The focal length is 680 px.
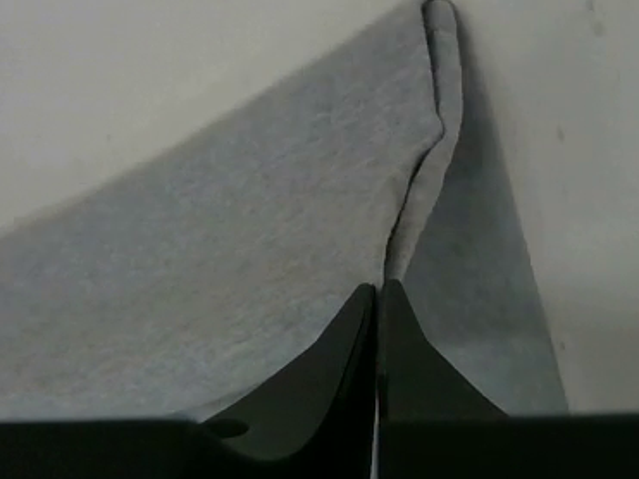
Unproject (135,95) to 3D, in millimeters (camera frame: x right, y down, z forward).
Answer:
(-103, -82, 395)

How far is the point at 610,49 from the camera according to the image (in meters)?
0.20

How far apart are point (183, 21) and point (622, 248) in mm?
253

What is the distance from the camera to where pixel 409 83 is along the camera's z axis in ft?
0.84

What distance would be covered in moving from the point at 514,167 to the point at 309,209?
9.9 cm

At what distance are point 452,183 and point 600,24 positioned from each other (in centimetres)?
7.7

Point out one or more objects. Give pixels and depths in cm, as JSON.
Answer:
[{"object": "shirt", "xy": [195, 238], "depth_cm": 35.1}]

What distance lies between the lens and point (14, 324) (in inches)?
17.82

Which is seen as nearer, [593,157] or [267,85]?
[593,157]

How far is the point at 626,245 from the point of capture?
206 millimetres

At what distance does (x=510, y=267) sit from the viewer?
0.24m

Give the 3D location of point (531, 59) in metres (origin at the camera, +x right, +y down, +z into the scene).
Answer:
(0.072, -0.062, 0.223)

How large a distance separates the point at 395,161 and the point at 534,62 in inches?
2.59

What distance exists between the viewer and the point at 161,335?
36.3cm

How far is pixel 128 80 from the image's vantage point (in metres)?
0.40

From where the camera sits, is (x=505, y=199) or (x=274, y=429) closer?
(x=274, y=429)

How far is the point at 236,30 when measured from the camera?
0.33 m

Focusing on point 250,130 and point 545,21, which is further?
point 250,130
